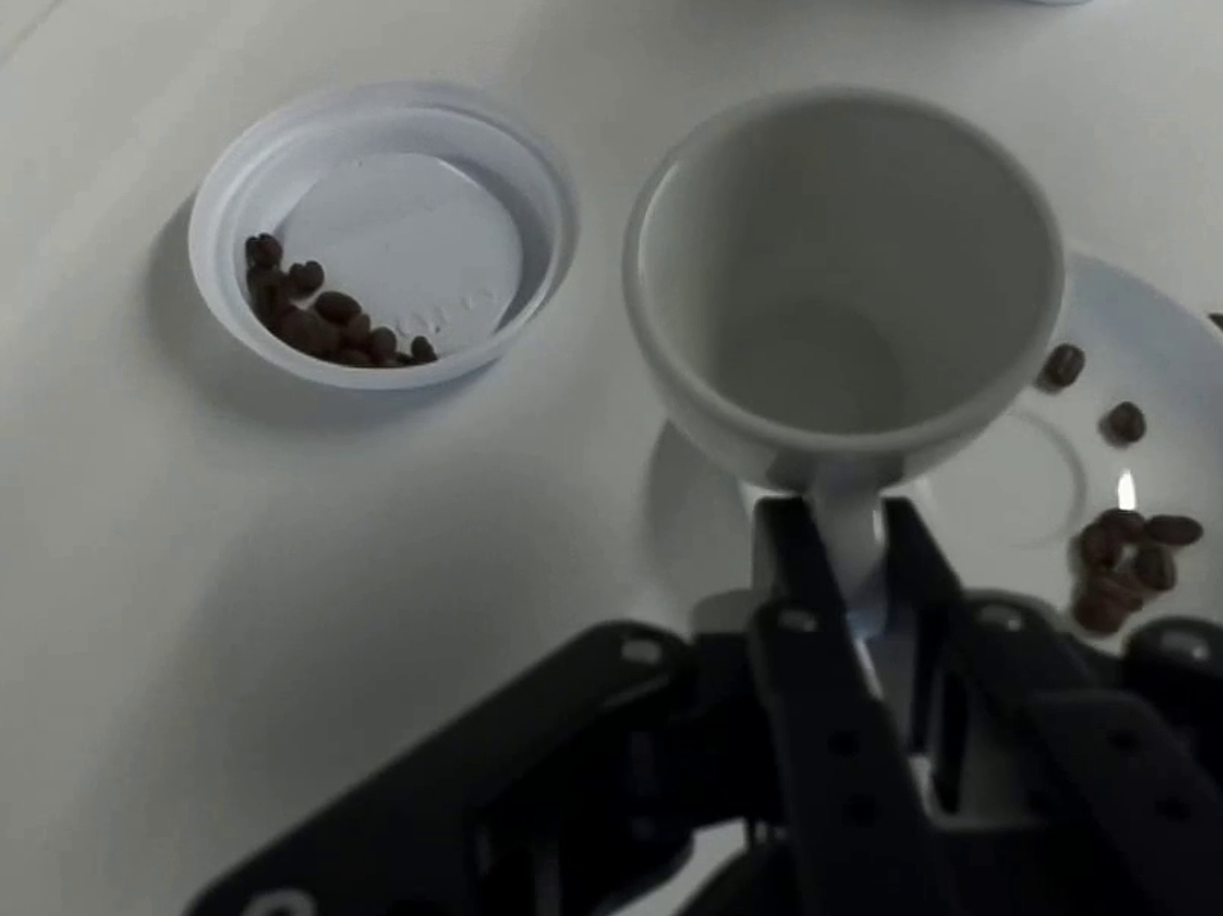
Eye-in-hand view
Q1. The shallow white plastic dish at <406, 187> — how wide is it in reality in centimetres?
A1. Roughly 9.2 cm

Q2. Which has the larger distance to the camera, the shallow white plastic dish at <406, 187> or the white saucer at <1039, 476>?
A2. The shallow white plastic dish

Q3. i need the depth for the white tea cup
(in centimetres)
A3. Roughly 19.1 cm

